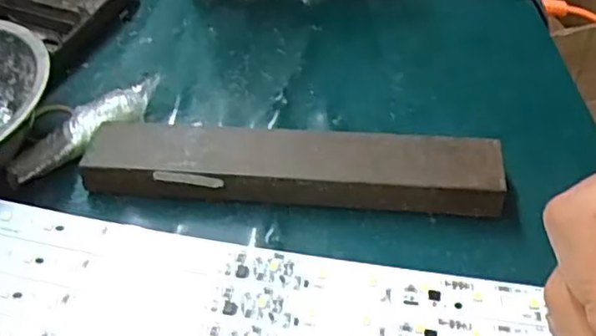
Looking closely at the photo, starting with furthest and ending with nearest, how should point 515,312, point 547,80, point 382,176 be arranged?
point 547,80, point 382,176, point 515,312

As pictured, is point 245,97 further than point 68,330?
Yes

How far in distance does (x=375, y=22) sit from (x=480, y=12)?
0.219ft

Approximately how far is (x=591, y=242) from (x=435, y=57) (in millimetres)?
229

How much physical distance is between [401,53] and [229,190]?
144mm

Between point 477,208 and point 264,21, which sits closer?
point 477,208

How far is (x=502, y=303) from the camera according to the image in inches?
9.39

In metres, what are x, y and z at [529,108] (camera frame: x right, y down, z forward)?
(0.122, -0.032, 0.335)

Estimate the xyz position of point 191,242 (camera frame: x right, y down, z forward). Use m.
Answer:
(-0.045, 0.032, 0.271)

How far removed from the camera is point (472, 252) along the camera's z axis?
26.9cm

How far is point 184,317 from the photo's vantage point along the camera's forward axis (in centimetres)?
24.3

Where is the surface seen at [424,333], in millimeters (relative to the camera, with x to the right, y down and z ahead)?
(46, 61, 232)

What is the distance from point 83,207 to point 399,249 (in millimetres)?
149

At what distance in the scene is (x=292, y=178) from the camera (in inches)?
11.09

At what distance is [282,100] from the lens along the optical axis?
348mm

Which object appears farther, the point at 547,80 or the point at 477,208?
the point at 547,80

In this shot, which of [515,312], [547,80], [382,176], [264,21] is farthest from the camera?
[264,21]

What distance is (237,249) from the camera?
264 mm

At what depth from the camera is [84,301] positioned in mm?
250

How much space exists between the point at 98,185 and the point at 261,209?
0.262ft

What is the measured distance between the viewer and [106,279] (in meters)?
0.26

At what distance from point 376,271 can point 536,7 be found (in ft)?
0.80

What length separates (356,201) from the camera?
0.28m
